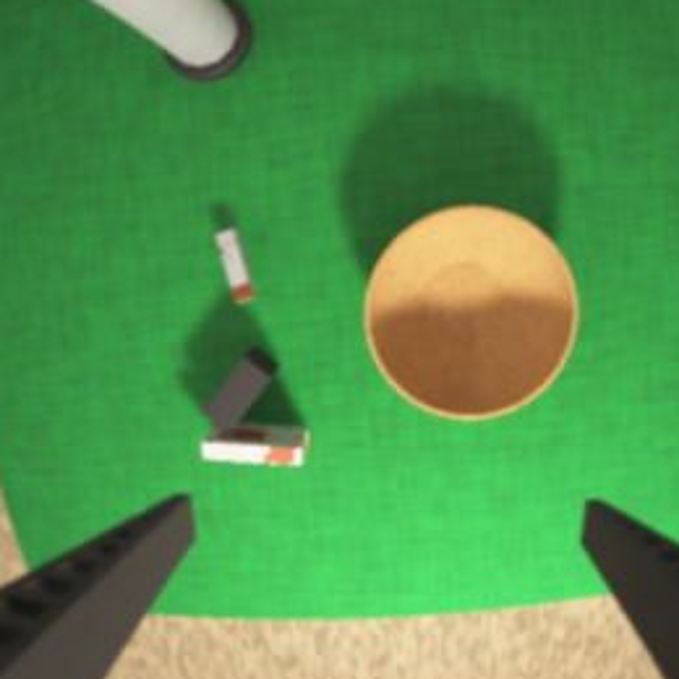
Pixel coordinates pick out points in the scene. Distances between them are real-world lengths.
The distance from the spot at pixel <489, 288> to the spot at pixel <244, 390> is 0.25 m.
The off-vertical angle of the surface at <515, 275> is 54°.
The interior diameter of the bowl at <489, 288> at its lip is 0.17 m.
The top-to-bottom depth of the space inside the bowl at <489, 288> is 0.07 m.
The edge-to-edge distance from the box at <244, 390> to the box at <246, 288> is 0.05 m.
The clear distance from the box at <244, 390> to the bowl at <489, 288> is 0.10 m.
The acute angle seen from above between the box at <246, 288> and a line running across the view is 73°.
